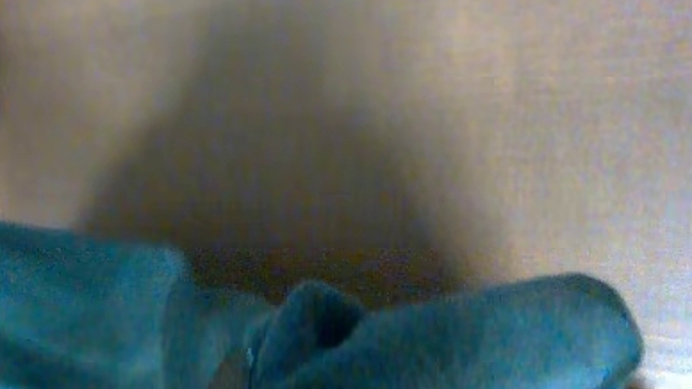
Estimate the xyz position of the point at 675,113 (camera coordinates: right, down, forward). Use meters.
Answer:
(0.190, -0.048, 0.365)

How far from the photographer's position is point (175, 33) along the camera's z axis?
0.483m

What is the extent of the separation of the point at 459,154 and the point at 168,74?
0.255 metres

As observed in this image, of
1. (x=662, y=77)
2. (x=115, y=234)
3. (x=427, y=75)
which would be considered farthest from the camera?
(x=115, y=234)

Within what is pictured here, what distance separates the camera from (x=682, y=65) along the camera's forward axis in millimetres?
365

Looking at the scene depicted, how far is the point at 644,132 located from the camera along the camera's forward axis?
1.215ft

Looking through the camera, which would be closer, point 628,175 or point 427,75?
point 628,175

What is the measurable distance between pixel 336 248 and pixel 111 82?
26.2cm

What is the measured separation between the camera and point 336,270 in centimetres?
43.3

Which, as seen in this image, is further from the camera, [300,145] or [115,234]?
[115,234]

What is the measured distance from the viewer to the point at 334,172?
0.434 m

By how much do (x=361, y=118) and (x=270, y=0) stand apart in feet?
0.409

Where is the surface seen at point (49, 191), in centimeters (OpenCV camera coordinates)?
(-29.0, -0.2, 53.1)

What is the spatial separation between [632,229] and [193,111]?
328mm

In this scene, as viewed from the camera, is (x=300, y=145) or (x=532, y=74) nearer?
(x=532, y=74)

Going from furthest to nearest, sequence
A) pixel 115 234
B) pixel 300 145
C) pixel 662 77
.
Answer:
pixel 115 234 > pixel 300 145 > pixel 662 77

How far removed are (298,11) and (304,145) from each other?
105 mm

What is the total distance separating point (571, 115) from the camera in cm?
38.4

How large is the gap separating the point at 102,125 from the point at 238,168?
0.501 feet

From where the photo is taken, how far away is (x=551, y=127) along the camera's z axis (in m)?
0.387

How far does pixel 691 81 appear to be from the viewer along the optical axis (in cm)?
36.3

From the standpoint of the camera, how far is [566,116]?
0.384m

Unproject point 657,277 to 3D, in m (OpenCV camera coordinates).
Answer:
(0.179, 0.048, 0.368)
